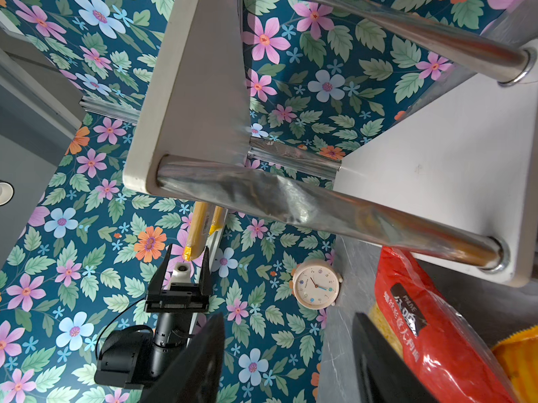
Would tapping the red pack at (449, 358) from the right move it closer to the middle of the image?
1) yes
2) no
1)
If the image centre were the origin and the x-axis pointed right, would the red pack at (449, 358)'s x value be positive or negative?
1) negative
2) positive
2)
